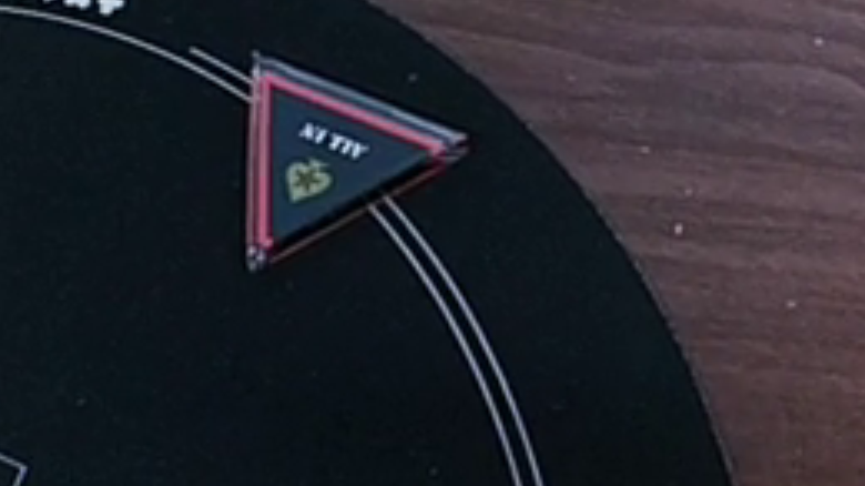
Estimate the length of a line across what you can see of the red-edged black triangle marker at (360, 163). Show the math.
True span ≈ 5.5 cm
Edge pixels: (247, 163), (447, 163)
Apparent span = 447 − 247 = 200 px
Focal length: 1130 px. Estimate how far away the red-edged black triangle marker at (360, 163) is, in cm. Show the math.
Distance = focal length × true span / apparent span = 1130 × 5.5 / 200 = 31.1 cm
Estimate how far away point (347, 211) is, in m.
0.299
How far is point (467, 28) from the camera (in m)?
0.351
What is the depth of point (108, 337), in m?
0.271
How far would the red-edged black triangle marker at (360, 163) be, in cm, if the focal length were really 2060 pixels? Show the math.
Distance = focal length × true span / apparent span = 2060 × 5.5 / 200 = 56.6 cm
